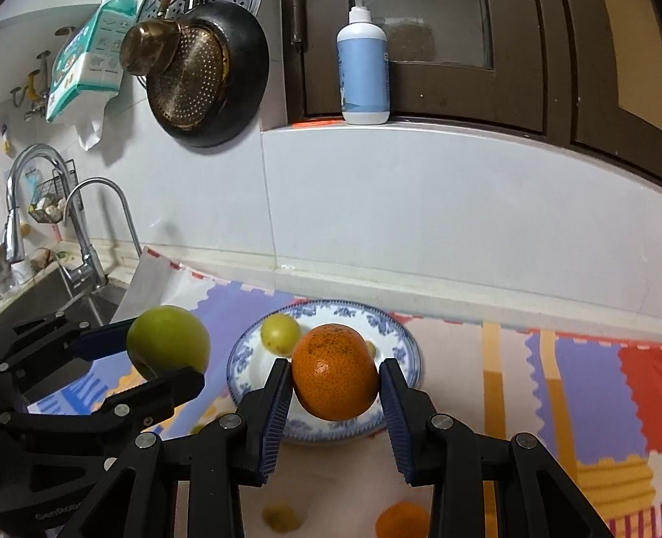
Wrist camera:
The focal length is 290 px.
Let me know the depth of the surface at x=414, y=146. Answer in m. I'd say 0.298 m.
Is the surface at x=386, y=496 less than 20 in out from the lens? Yes
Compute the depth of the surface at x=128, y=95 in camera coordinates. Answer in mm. Roughly 383 mm from the viewpoint.
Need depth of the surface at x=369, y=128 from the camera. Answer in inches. Approximately 12.0 in.
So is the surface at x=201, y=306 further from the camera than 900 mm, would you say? No
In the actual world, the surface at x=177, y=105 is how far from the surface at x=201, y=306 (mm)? It's about 311 mm.
